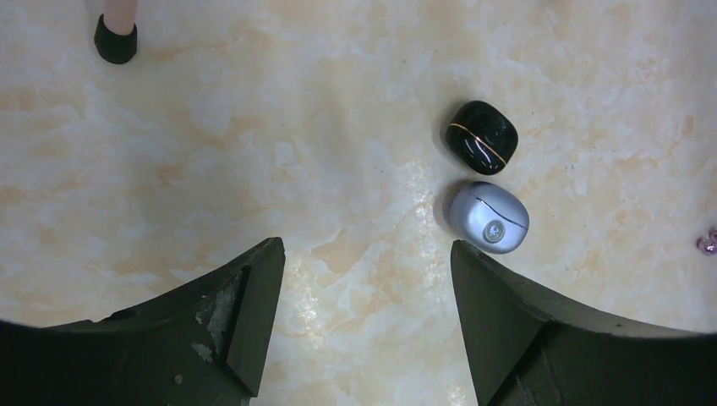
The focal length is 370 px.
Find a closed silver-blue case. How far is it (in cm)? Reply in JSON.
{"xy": [489, 216], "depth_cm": 26.0}
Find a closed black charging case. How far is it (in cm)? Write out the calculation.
Location: (481, 136)
Endpoints: (454, 116), (510, 159)
Apparent size = sqrt((510 - 454)**2 + (159 - 116)**2) = 71 px
Real size ~ 5.2 cm
Distance from the camera = focal length * real size / apparent size = 370 * 5.2 / 71 = 27.1 cm
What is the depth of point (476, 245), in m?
0.270
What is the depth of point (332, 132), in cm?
25.4
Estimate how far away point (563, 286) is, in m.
0.320
